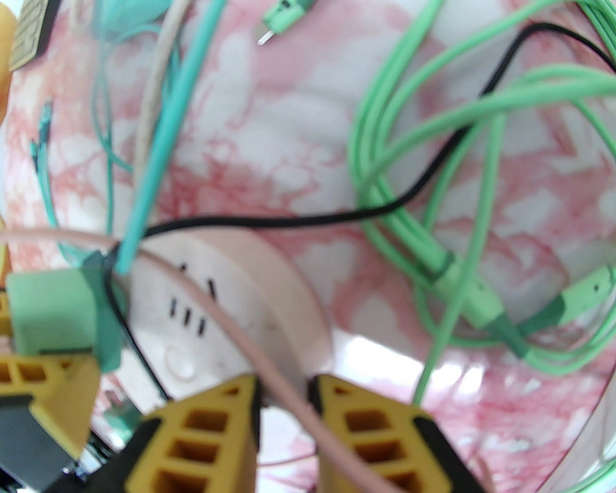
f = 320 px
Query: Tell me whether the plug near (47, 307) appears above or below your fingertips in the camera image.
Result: above
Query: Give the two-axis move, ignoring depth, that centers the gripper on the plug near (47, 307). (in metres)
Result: 0.079 to the left, then 0.029 up
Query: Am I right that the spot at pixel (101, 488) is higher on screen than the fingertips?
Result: no
